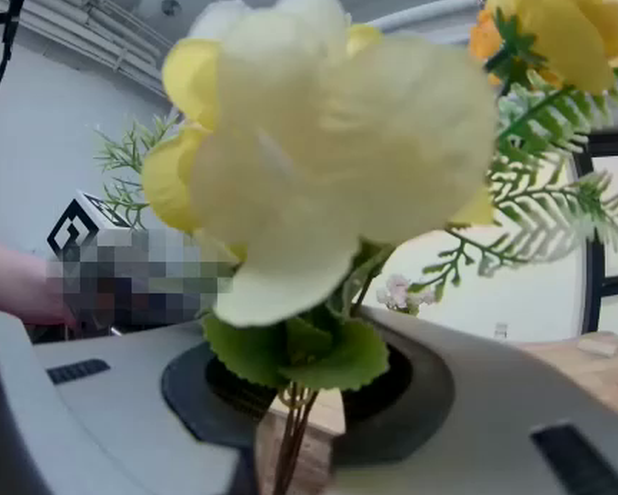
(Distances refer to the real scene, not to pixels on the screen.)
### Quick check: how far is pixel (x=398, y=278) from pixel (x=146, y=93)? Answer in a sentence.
A straight line from pixel (x=398, y=278) to pixel (x=146, y=93) would be 3043 mm long.

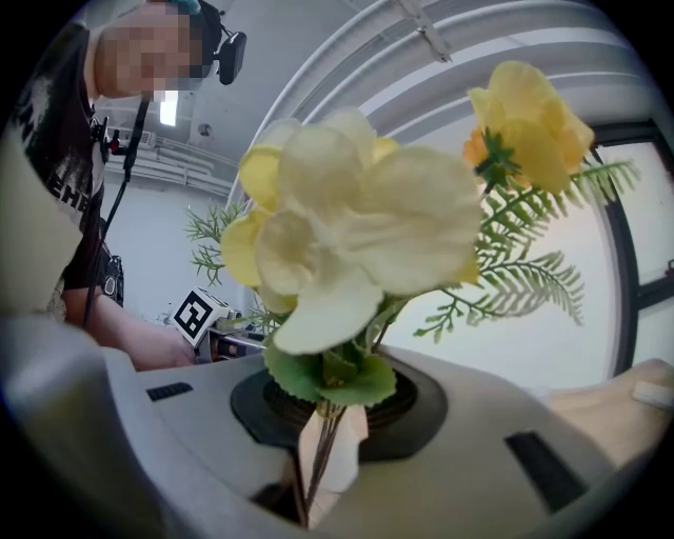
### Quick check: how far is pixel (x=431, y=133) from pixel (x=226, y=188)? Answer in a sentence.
A straight line from pixel (x=431, y=133) to pixel (x=226, y=188) would be 2765 mm long.

